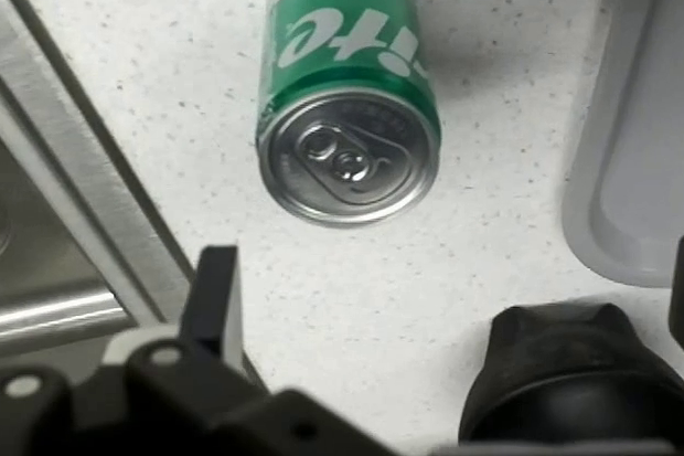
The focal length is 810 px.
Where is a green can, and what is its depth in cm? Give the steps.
Pixel: (350, 126)
Endpoints: (260, 94), (423, 65)
Size in pixels = sqrt((423 - 260)^2 + (94 - 65)^2) = 166 px
Physical size: about 4.9 cm
Depth = focal length * physical size / size in pixels = 810 * 4.9 / 166 = 23.9 cm
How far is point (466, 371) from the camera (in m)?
0.48
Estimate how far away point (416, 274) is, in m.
0.42
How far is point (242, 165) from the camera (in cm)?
37.5
